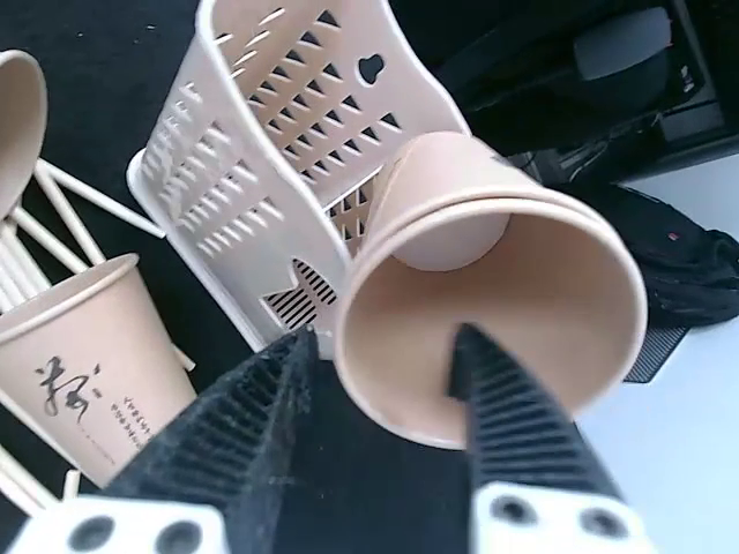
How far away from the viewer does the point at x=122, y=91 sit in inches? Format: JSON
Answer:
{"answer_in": 12.7}
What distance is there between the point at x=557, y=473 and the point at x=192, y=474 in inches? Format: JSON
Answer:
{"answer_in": 2.4}
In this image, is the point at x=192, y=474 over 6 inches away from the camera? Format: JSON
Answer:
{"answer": false}
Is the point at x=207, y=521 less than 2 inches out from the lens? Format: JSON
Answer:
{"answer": false}
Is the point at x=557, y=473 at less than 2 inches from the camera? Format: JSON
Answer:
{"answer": false}
